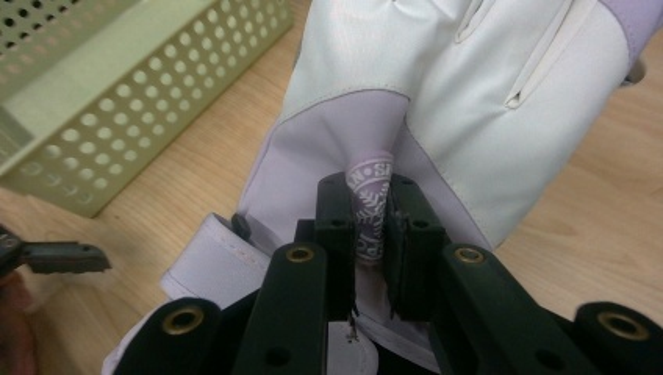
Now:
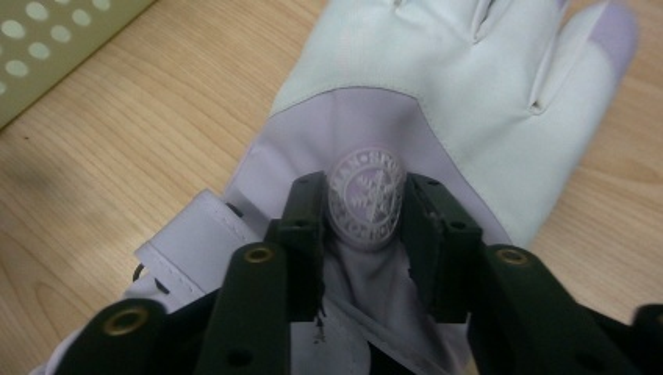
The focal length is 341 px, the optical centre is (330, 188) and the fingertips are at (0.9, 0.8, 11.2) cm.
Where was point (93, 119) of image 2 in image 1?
[164, 201]
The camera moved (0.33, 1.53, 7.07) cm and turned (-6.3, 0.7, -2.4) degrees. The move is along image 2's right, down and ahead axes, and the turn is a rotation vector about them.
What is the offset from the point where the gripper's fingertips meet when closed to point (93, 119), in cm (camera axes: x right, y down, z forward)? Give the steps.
In image 1: (164, 201)
Lens distortion: small
Without the rotation = (164, 201) rotated by (6.3, -0.7, 2.4) degrees = (159, 156)
Parallax in x = 159 - 93 = 66 px
Pixels from centre = 159 - 330 = -171 px
Depth = (focal length * move right - pixels from centre * move ahead) / parallax = (341 * 0.33 - (-171) * 7.07) / 66 = (112.53 - (-1208.97)) / 66 = 1321.5 / 66 = 20.0 cm
Right of the camera ~ -14.1 cm
Down from the camera ~ -4.1 cm
From the fingertips = (right, down, depth) - fingertips = (-14.1, -4.1, 20.0) - (0.9, 0.8, 11.2) = (-15.0, -4.9, 8.8) cm
If I closed now, would that point be between the fingertips? no
